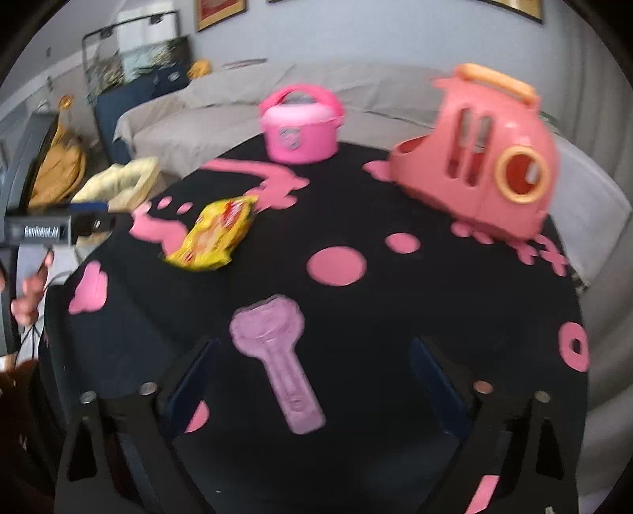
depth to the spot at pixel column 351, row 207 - 255 millimetres
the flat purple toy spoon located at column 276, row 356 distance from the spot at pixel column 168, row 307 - 104 millimetres
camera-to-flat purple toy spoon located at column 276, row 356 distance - 151 millimetres
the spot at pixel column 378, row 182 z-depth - 290 millimetres
